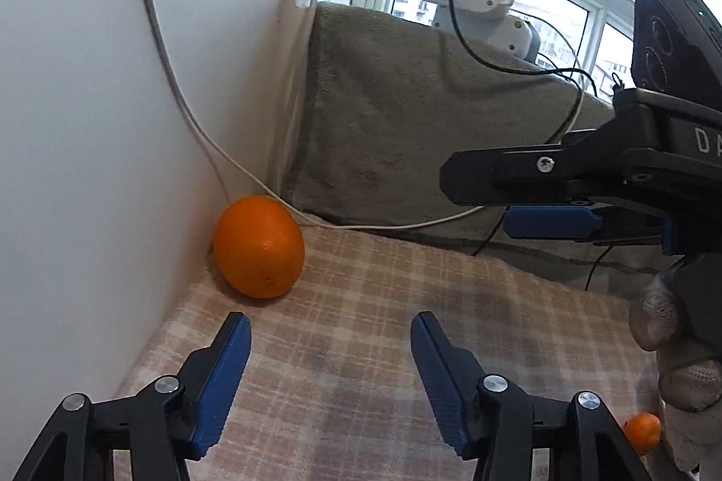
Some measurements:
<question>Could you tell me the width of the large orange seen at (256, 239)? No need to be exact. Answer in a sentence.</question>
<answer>Measured across, the large orange seen at (256, 239) comes to 0.06 m.</answer>
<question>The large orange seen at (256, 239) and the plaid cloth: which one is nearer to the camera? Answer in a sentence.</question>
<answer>Of the plaid cloth and the large orange seen at (256, 239), the one nearer the lens is the plaid cloth.</answer>
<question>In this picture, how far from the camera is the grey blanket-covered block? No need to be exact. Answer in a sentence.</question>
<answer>Measured from the camera, the grey blanket-covered block is 0.27 m away.</answer>
